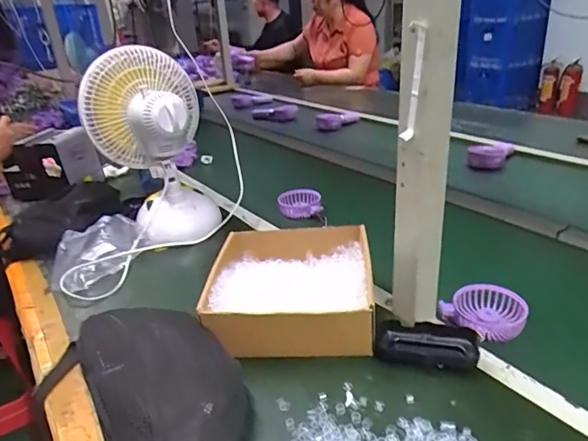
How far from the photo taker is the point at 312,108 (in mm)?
1740

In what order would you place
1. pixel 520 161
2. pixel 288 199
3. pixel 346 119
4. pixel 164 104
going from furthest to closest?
1. pixel 346 119
2. pixel 520 161
3. pixel 288 199
4. pixel 164 104

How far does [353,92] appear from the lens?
2226 millimetres

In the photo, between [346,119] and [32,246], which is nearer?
[32,246]

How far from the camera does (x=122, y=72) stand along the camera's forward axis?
2.693 feet

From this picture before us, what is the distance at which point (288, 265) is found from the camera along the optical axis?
23.75 inches

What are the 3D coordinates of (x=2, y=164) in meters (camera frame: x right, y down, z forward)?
(-0.705, -0.136, 1.120)

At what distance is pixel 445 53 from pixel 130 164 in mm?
604

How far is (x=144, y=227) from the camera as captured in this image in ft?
2.706

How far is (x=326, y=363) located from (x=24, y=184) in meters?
0.895

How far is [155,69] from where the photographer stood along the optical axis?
0.846m

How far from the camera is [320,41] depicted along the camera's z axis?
2.424m

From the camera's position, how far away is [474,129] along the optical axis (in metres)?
1.523

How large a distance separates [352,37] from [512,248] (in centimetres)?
165.4

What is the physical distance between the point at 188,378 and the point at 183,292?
402mm

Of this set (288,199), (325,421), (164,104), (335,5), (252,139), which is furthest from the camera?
(335,5)

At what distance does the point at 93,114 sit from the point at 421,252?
63.3cm

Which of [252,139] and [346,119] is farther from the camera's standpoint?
[346,119]

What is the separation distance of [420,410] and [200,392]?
0.220 meters

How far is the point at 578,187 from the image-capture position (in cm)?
108.3

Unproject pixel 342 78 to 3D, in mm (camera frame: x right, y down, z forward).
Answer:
(236, -698, 2272)

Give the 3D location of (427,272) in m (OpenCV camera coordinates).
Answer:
(0.160, 0.062, 0.556)

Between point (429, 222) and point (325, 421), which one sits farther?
point (429, 222)
